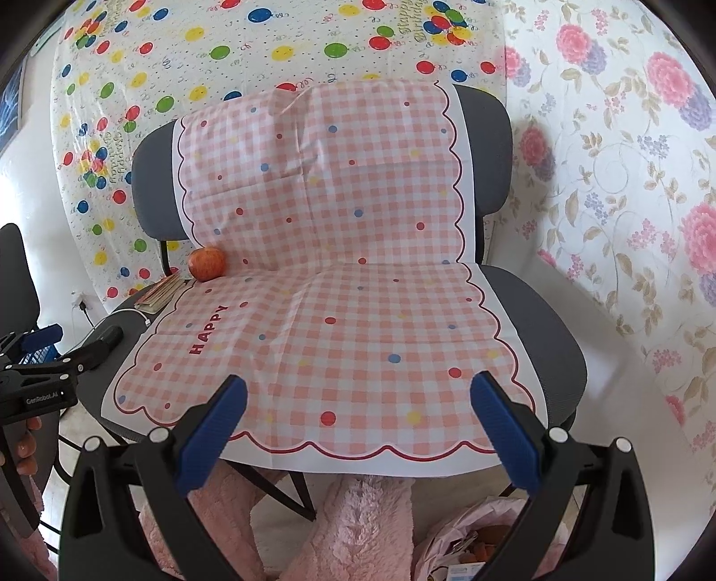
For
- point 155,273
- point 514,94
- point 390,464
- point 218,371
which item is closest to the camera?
point 390,464

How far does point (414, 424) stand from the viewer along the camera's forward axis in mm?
247

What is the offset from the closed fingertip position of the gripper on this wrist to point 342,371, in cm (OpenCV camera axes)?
(-1.8, 4.1, 17.1)

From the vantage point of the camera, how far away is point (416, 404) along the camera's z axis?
0.265 metres

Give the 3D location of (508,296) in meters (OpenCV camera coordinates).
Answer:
(0.241, -0.007, 0.393)

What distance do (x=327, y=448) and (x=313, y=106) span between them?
0.511 m

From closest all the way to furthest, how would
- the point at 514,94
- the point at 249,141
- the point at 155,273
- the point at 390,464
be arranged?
1. the point at 390,464
2. the point at 249,141
3. the point at 514,94
4. the point at 155,273

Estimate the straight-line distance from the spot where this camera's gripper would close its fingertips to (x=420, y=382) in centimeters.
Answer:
17.9

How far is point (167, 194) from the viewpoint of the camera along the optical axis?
17.73 inches

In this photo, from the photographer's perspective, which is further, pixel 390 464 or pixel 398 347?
pixel 398 347

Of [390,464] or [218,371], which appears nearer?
[390,464]

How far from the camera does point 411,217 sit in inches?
19.05

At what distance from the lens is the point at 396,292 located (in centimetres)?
42.9

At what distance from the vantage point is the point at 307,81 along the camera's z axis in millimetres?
471

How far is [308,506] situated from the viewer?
433 mm

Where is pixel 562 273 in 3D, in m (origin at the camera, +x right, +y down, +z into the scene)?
(0.498, -0.068, 0.532)

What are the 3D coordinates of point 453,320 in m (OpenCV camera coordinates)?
(0.133, 0.026, 0.366)

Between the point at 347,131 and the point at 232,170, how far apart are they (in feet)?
0.718

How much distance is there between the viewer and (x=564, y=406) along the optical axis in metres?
0.238

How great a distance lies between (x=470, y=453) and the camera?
22.5cm

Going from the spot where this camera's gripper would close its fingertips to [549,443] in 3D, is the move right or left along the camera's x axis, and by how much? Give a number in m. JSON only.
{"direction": "right", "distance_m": 0.056}

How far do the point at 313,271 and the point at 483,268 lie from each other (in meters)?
0.320

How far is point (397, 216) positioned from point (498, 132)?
263mm

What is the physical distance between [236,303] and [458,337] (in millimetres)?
338

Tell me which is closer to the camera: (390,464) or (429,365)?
(390,464)

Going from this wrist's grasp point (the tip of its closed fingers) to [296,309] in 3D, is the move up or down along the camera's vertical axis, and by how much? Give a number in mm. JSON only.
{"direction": "up", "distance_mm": 25}

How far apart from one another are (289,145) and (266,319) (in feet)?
0.971
